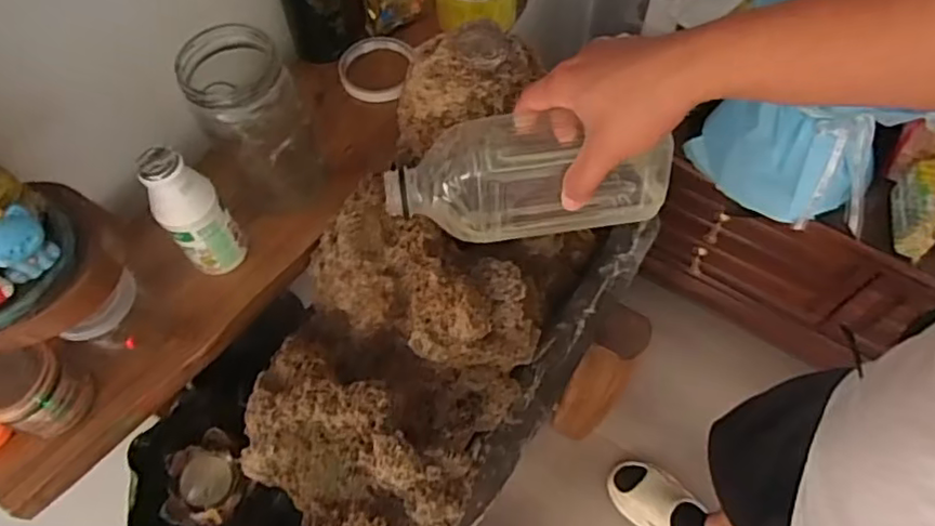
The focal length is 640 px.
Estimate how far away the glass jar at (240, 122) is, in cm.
56.8
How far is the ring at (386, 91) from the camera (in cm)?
70.1
